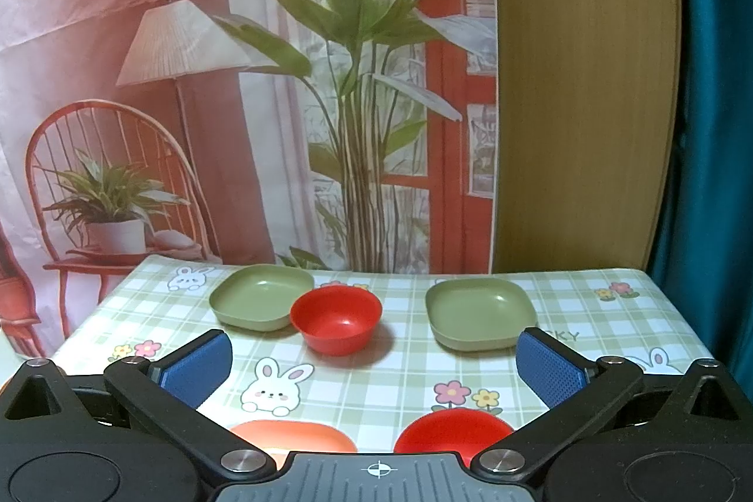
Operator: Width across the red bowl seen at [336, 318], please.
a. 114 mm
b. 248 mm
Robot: a
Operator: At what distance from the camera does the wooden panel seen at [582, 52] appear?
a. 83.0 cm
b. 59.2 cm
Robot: b
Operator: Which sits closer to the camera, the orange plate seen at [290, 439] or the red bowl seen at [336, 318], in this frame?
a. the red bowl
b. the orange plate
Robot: b
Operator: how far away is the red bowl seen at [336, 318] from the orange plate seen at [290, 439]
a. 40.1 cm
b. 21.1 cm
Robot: b
